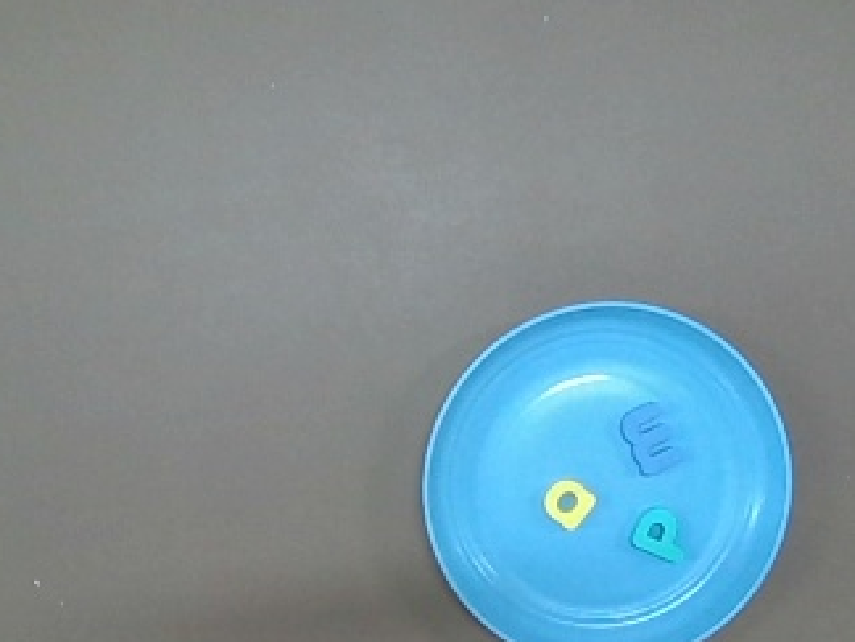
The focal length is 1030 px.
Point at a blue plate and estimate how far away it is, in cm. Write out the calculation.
Location: (610, 447)
Edge pixels: (423, 486), (790, 486)
Apparent size = 790 - 423 = 367 px
Actual size ≈ 19.7 cm
Depth = focal length * actual size / apparent size = 1030 * 19.7 / 367 = 55.3 cm
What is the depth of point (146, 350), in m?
0.562
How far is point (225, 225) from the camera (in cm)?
55.5
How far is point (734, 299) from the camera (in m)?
0.562
